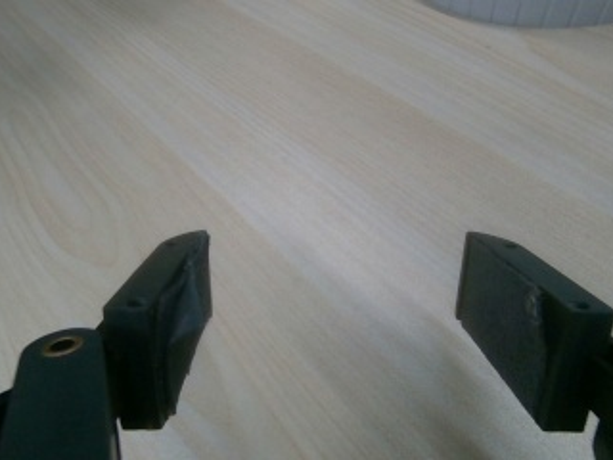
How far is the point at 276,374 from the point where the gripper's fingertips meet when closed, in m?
0.043

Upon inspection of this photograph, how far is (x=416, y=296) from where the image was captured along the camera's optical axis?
132 mm

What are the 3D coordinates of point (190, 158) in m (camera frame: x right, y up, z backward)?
(-0.049, 0.031, -0.176)

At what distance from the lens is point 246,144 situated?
175 millimetres

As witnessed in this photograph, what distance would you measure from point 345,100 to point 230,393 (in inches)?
4.86

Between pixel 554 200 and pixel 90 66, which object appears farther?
pixel 90 66

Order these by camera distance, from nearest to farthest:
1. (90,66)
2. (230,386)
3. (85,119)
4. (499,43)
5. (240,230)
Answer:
(230,386), (240,230), (499,43), (85,119), (90,66)

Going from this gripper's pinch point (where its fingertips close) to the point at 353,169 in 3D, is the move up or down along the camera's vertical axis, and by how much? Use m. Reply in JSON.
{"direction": "up", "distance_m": 0.030}

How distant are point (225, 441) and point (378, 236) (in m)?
0.080

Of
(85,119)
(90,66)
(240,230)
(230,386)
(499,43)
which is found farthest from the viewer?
(90,66)

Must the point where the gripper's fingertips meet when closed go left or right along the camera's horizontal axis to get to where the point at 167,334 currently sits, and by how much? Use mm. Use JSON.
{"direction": "left", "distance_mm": 30}

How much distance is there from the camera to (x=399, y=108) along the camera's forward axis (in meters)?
0.171

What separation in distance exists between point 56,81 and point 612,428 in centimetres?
26.2

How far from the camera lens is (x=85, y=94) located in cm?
21.0

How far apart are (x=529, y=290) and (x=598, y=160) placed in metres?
0.100

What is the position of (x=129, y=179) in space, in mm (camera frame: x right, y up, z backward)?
(-76, 22, -176)

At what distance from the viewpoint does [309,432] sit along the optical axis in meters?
0.118

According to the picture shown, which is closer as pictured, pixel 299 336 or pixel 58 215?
pixel 299 336

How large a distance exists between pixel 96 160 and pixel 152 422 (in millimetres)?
148

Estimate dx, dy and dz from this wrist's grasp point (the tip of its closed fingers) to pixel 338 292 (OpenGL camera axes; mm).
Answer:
(4, -14, -25)

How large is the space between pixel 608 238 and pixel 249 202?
12.0 cm

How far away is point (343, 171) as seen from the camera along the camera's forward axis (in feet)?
0.525

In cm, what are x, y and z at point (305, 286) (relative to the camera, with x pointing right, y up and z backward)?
(0.0, -1.9, -14.0)

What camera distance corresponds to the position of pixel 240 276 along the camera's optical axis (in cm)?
14.5

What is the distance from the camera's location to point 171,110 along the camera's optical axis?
7.59 inches

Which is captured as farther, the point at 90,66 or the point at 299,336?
the point at 90,66

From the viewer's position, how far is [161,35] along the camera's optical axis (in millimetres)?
223
